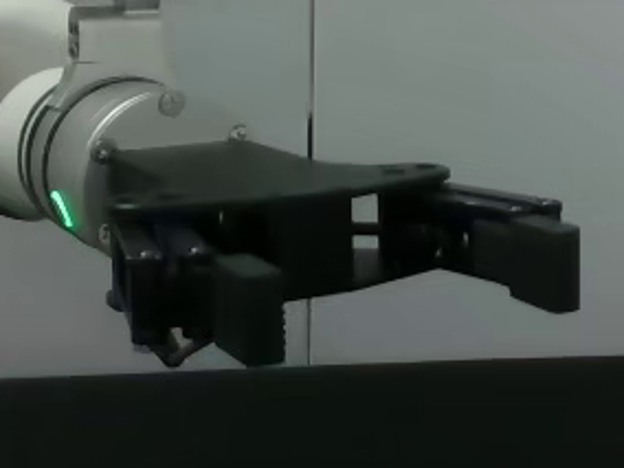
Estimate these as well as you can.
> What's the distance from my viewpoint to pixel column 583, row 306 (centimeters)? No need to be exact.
84 centimeters
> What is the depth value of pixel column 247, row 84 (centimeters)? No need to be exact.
76 centimeters
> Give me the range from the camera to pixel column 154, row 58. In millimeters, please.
439 millimeters
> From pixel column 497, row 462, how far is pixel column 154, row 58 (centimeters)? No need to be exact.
36 centimeters
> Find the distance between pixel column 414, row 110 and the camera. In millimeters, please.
777 millimeters
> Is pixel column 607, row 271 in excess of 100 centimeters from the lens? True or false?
false
